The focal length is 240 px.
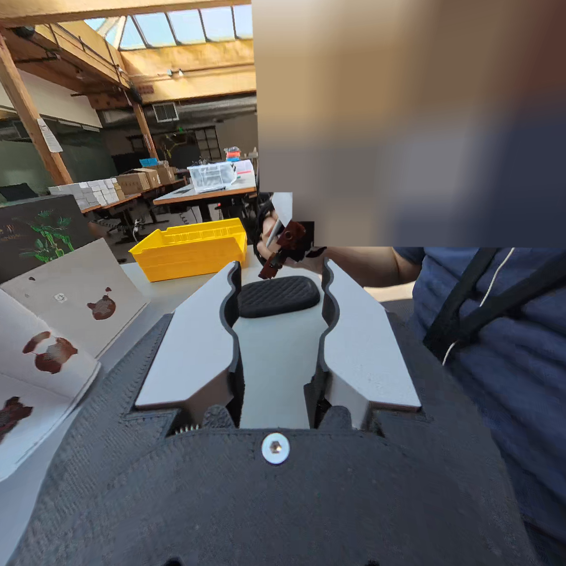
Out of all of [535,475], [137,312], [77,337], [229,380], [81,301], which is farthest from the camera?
[137,312]

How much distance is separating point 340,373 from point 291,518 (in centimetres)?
3.5

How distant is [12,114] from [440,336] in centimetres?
765.8

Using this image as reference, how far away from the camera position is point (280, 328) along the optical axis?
1.453 feet

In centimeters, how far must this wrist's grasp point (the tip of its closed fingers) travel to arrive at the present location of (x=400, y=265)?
35.3

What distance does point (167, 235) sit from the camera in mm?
814

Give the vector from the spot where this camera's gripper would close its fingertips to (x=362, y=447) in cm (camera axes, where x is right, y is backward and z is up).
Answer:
(1.7, 10.3, -4.9)

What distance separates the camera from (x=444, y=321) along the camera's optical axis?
251 mm

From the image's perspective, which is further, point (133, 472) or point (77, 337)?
point (77, 337)

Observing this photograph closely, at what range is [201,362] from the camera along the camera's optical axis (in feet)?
0.241

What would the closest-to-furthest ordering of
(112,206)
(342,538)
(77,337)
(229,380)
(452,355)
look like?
(342,538), (229,380), (452,355), (77,337), (112,206)

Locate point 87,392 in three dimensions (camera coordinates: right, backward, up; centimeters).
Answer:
(-30.0, -36.5, -16.8)

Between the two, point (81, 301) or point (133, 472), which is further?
point (81, 301)

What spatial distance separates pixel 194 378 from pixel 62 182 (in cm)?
542.0

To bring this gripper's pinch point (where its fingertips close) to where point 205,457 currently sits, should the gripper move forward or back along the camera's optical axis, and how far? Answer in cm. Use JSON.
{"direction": "back", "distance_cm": 10.4}

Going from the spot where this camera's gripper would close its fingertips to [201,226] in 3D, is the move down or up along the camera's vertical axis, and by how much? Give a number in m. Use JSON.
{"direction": "up", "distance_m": 0.178}

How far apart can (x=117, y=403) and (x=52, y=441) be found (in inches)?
15.26

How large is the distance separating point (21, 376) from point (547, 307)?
58.4 cm

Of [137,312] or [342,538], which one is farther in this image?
[137,312]

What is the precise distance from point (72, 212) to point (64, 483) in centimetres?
56.0

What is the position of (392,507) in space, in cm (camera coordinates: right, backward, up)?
(1.9, -4.2, -4.0)

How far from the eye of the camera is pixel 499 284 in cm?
21.3

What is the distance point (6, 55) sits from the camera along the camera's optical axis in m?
3.138

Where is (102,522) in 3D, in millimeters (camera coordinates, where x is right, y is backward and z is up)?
(-31, -41, -41)

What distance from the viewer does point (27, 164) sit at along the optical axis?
4687 millimetres

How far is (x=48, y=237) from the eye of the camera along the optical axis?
1.334ft

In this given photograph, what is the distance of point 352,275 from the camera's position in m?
0.420
